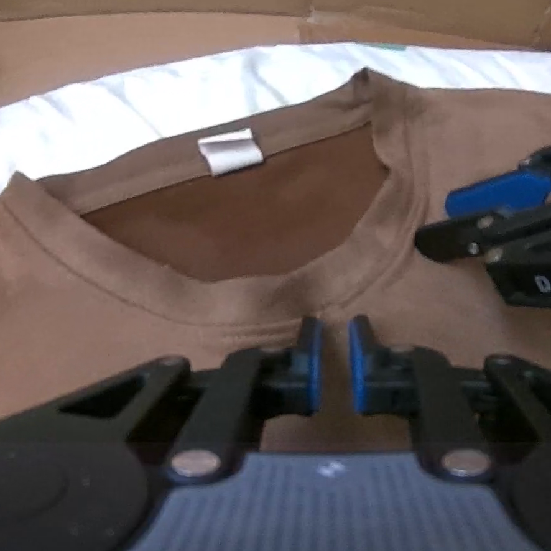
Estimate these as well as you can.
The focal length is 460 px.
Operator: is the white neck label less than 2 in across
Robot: yes
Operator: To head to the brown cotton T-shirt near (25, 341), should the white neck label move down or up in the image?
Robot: down
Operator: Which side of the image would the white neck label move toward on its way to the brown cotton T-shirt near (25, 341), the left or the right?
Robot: left
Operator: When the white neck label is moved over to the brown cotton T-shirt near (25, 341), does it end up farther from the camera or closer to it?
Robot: closer
